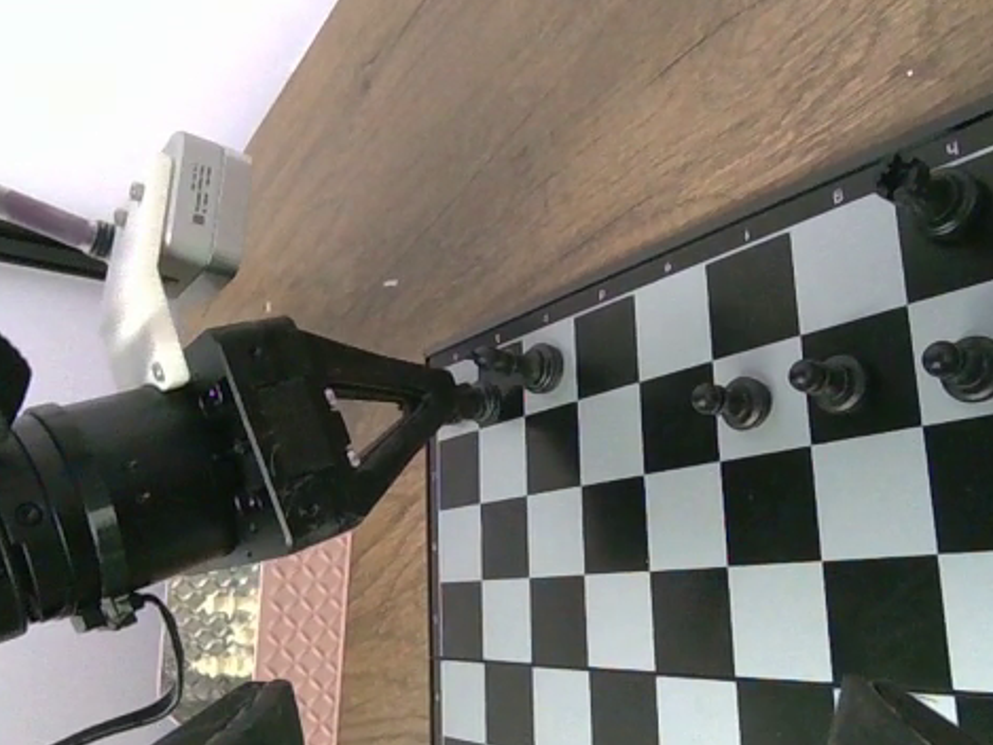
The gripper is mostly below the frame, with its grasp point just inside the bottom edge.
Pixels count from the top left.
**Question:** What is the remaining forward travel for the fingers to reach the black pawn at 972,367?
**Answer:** 104 millimeters

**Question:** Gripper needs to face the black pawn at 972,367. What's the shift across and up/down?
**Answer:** right by 92 millimeters and up by 7 millimeters

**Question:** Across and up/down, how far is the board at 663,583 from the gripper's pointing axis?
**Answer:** right by 32 millimeters and down by 83 millimeters

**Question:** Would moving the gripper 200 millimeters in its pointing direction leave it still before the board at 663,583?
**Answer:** nope

